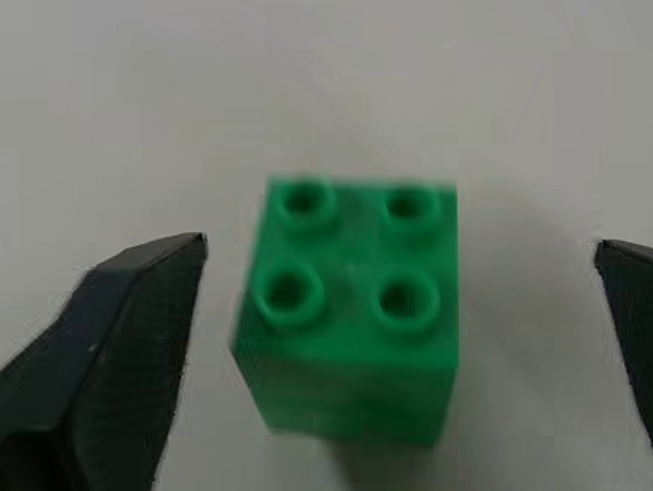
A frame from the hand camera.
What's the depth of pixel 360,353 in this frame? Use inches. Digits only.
3.4
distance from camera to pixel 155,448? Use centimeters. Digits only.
7.6
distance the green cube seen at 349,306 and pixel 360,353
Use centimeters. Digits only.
0.8
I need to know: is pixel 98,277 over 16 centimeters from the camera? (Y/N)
N
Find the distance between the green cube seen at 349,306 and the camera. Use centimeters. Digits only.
9.2
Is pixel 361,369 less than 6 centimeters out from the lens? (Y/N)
N
